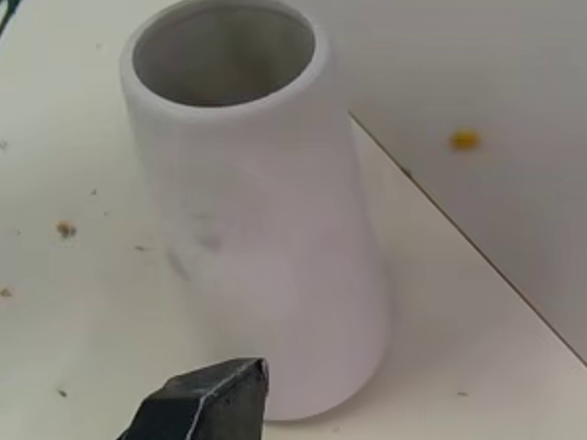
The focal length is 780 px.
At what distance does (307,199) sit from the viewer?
0.224 meters

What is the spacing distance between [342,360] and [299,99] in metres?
0.106

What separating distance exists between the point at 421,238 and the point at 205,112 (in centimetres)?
17.4

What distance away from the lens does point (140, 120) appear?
218 mm

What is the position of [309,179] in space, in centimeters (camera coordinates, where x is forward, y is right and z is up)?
(22.2, 0.5, 1.1)

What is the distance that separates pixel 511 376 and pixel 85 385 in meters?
0.170

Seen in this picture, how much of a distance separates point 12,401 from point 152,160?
0.140 m

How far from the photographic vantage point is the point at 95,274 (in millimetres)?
350

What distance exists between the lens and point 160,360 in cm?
31.8

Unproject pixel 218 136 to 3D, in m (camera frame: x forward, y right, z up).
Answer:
(0.206, -0.019, 0.021)

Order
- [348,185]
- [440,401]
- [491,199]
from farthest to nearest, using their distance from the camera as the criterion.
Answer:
[491,199]
[440,401]
[348,185]

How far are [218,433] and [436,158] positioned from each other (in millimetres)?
327

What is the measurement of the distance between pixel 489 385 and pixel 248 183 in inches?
5.73

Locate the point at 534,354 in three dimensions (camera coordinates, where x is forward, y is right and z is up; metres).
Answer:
(0.309, 0.100, -0.055)

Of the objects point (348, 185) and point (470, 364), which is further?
point (470, 364)

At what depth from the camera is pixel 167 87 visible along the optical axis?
23.1 cm

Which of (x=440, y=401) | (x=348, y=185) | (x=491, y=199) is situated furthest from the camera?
(x=491, y=199)

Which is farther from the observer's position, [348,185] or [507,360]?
[507,360]

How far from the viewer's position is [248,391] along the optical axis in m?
0.093

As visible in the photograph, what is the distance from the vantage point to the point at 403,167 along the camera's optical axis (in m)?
0.387

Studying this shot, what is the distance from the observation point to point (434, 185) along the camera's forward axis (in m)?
0.378

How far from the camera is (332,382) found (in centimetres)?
27.9

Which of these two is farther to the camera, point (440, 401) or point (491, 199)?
point (491, 199)
